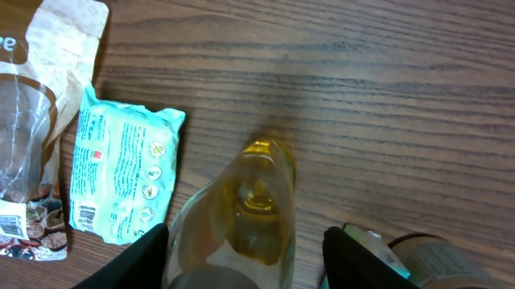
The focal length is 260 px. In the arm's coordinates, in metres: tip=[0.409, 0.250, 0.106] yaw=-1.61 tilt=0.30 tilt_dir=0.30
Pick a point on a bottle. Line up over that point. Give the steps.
Bottle: at (231, 243)
Going straight down, the gripper lands at: (270, 167)
Error right in the picture ≈ -0.004 m
Error up in the picture ≈ 0.013 m, after correcting for the viewing angle (in raw pixels, the point is below the landing spot)
Picture right, in the arm's axes = (cos(yaw), sin(yaw)) = (cos(-1.61), sin(-1.61)) = (-0.039, -0.999)
Picture up, in the arm's axes = (-sin(yaw), cos(yaw)) = (0.999, -0.039)
Move = error right × picture right + error up × picture up = -0.004 × (-0.039, -0.999) + 0.013 × (0.999, -0.039) = (0.013, 0.003) m
New position = tip + move = (0.409, 0.250) + (0.013, 0.003) = (0.422, 0.253) m
Length of the move = √(0.013² + 0.003²) = 0.013 m
Lined up to begin with (within 0.02 m)? 0.013 < 0.02, so yes
